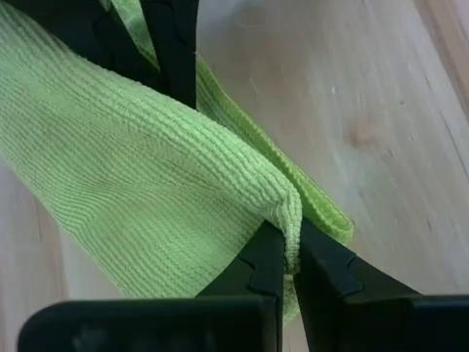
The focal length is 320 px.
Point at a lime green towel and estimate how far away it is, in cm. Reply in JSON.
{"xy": [159, 177], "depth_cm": 11.1}
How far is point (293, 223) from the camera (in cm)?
9.6
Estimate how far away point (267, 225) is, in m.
0.098
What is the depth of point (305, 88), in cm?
11.9
